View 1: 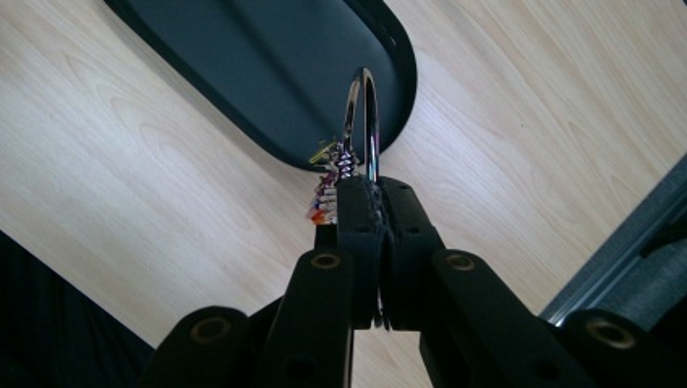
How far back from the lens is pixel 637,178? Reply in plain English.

36.8 centimetres.

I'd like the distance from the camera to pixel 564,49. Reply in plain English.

Its depth is about 34.3 centimetres.

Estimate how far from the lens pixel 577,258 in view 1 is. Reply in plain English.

Approximately 36.6 centimetres.

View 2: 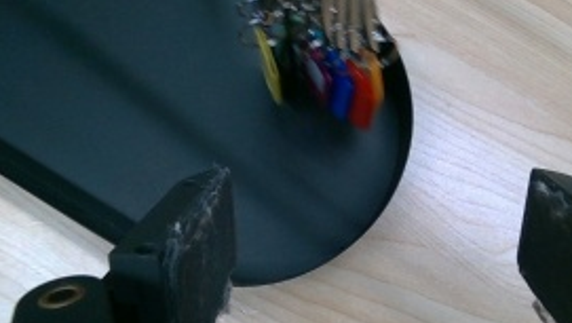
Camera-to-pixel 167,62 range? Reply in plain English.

Estimated at 24.5 centimetres.

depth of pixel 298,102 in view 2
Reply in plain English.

Estimated at 23.5 centimetres.

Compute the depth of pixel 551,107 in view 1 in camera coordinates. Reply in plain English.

Pixel 551,107 in view 1 sits about 34.6 centimetres away.

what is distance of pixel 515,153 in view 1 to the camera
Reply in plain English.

Pixel 515,153 in view 1 sits about 34.5 centimetres away.

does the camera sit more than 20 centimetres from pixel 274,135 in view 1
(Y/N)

Y

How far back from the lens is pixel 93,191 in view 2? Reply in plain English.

I'd estimate 23.1 centimetres.

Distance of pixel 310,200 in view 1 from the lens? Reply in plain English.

31.8 centimetres, roughly.

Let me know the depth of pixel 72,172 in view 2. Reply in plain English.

Roughly 23.4 centimetres from the viewpoint.

